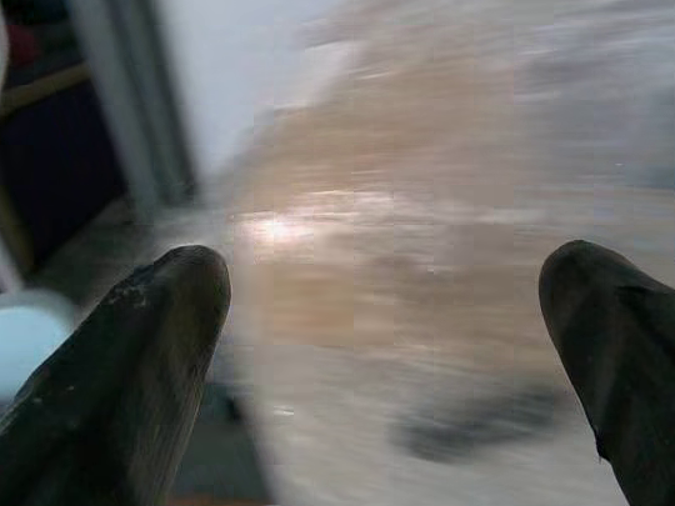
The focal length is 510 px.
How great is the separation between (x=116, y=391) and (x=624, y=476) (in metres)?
0.073

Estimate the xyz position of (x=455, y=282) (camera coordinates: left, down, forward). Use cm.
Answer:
(-3.6, 0.9, 15.5)

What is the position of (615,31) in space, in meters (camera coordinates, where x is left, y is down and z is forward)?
(-0.086, -0.068, 0.152)

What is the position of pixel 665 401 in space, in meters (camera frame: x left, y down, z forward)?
(-0.044, 0.020, 0.066)

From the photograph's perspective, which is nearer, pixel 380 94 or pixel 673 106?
pixel 673 106

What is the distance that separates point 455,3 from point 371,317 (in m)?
0.123

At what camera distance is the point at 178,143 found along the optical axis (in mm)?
745

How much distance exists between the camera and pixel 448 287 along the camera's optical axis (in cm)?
15.6

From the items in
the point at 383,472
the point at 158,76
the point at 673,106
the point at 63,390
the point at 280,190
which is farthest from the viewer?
the point at 158,76

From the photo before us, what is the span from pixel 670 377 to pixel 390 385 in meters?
0.121

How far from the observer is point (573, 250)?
0.097m

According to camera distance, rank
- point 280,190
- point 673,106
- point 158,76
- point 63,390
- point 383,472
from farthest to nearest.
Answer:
point 158,76 > point 383,472 > point 280,190 > point 673,106 > point 63,390

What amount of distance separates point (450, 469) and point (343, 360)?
0.057 metres

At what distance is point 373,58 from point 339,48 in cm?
1.7

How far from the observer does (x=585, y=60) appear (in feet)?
0.489

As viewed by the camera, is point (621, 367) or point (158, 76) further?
point (158, 76)

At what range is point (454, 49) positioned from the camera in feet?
0.564

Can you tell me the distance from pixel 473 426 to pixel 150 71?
66.0 centimetres

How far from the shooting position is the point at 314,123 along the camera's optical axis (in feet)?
0.565

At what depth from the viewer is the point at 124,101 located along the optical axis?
700 millimetres

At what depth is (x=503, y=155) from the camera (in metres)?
0.144

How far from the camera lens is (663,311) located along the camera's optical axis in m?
0.071

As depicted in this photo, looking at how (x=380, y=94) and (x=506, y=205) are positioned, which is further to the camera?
(x=380, y=94)
